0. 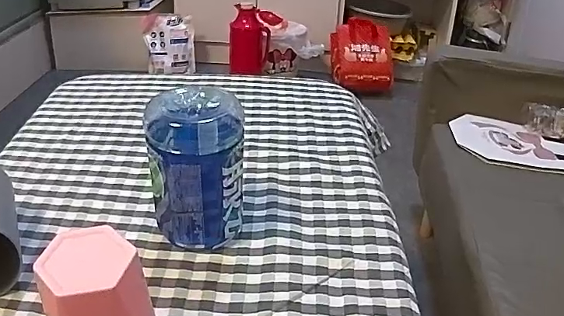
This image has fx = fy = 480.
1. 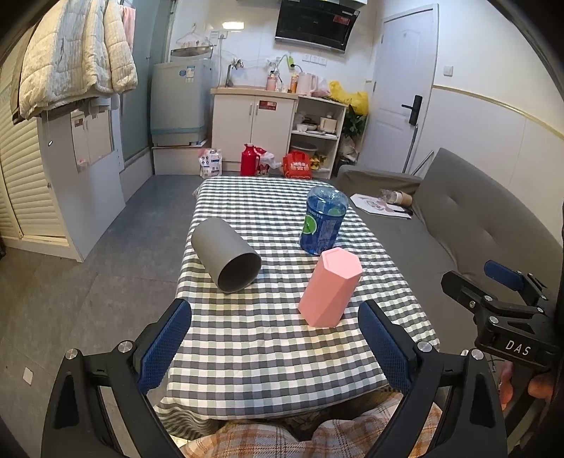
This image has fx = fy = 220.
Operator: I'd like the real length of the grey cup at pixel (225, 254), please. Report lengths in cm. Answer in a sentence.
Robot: It comes to about 12 cm.
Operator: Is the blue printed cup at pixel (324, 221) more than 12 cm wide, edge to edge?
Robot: no
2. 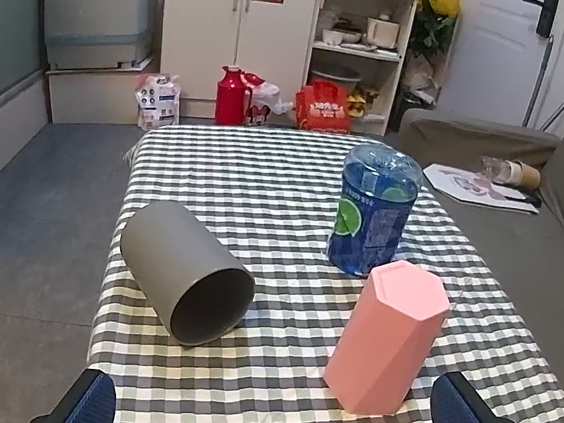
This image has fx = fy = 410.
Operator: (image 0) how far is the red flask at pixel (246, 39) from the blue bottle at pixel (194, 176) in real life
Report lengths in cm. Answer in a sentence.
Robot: That's roughly 140 cm.
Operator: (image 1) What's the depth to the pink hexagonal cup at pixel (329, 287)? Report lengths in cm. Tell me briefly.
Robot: Looks like 24 cm.
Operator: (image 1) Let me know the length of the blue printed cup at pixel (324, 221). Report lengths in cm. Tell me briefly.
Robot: 13 cm, roughly.
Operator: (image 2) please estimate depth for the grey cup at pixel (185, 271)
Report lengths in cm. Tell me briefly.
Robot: About 27 cm from the camera.
